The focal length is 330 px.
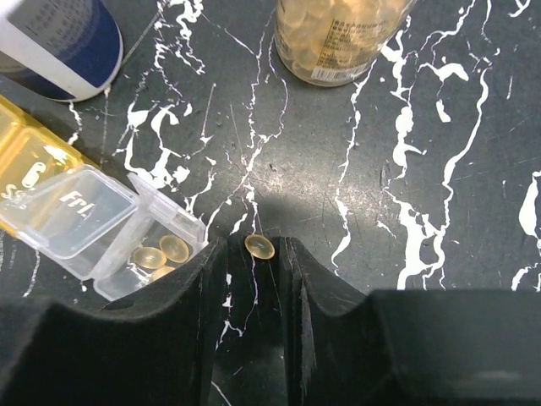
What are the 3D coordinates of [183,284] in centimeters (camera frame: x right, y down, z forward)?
(-2.3, 2.1, 8.8)

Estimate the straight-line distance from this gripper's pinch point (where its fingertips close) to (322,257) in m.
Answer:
0.034

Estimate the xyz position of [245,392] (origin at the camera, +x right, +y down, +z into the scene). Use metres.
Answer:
(-0.012, 0.087, 0.154)

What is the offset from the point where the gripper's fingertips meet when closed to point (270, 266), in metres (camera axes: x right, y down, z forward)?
(0.008, 0.012, 0.007)

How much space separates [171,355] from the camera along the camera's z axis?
60 mm

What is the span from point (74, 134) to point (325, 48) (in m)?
0.119

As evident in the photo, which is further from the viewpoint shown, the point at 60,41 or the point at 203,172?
the point at 203,172

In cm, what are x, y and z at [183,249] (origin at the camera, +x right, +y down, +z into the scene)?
(-4.0, 2.0, 15.2)

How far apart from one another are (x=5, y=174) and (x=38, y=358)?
0.432ft

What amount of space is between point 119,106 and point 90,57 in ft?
0.089

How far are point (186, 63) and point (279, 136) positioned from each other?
0.185ft

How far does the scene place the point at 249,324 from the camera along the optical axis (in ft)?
0.509

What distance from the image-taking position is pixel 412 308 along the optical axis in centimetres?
3.4

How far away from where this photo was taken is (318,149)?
158mm

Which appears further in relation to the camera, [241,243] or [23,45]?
[241,243]

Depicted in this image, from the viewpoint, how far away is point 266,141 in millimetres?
157

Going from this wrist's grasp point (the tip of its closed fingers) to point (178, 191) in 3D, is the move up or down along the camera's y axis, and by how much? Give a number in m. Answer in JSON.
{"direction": "up", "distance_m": 0.024}

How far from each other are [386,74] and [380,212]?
0.219 ft

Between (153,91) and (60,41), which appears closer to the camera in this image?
(60,41)

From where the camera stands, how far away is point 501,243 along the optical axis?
160 millimetres

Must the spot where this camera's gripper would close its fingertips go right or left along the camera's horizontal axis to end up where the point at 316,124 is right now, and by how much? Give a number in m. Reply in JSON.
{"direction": "right", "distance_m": 0.030}

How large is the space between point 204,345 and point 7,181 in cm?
10.5

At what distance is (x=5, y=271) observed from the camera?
0.500 feet

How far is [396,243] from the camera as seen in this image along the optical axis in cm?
15.8

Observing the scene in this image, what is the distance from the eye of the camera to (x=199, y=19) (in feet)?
0.518
